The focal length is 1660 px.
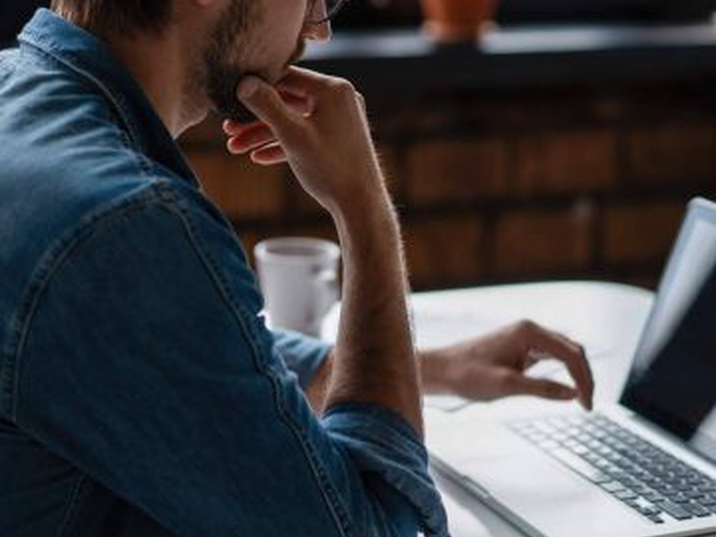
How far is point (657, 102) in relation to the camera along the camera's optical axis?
3.37 metres

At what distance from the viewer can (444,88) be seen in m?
3.15

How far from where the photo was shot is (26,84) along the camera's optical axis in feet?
3.72

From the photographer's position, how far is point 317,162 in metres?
1.28

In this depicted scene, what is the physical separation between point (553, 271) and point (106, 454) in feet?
7.99

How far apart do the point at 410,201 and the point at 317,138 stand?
1.94m

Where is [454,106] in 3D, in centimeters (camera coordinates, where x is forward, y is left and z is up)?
(320, -19, 31)

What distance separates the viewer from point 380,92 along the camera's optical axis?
10.1ft

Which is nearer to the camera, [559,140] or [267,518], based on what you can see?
[267,518]

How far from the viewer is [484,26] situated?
325 cm

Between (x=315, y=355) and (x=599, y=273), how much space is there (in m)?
1.96

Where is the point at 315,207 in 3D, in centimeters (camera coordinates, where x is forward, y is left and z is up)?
(315, 8, 12)

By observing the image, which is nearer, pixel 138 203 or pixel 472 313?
pixel 138 203

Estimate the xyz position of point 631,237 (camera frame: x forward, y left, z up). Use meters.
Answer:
(3.42, -0.57, 0.06)

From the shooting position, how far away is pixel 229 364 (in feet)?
3.35

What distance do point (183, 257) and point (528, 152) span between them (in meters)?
2.33

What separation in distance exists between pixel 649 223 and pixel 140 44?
2363 mm

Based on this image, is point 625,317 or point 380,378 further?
point 625,317

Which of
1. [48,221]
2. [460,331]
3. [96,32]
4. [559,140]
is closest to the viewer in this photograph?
[48,221]

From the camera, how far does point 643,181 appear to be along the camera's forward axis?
134 inches

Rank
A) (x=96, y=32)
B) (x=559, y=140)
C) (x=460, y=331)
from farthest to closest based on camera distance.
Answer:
(x=559, y=140) → (x=460, y=331) → (x=96, y=32)

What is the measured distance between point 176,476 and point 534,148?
233cm

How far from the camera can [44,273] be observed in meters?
0.99
